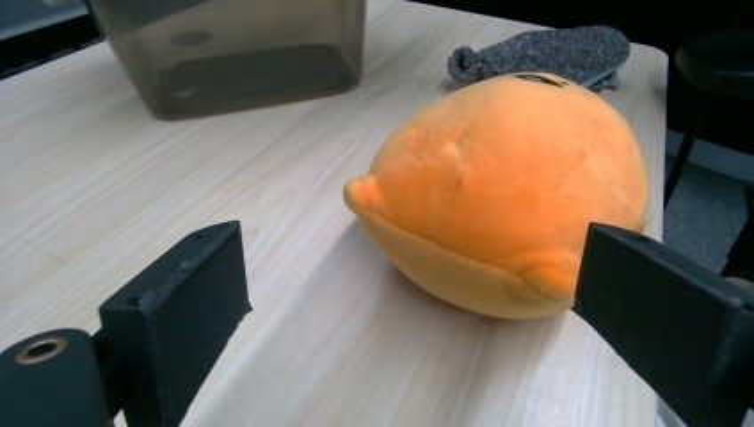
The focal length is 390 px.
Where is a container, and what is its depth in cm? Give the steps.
Location: (216, 57)
Edges: (118, 59), (361, 59)
Size in the image = 361 - 118 = 243 px
True size ≈ 19.6 cm
Distance from the camera = focal length · true size / size in the image = 390 · 19.6 / 243 = 31.5 cm
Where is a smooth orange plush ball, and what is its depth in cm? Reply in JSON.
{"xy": [509, 166], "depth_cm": 15.1}
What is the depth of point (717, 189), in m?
1.240
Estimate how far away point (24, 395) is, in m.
0.049
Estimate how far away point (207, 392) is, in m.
0.180
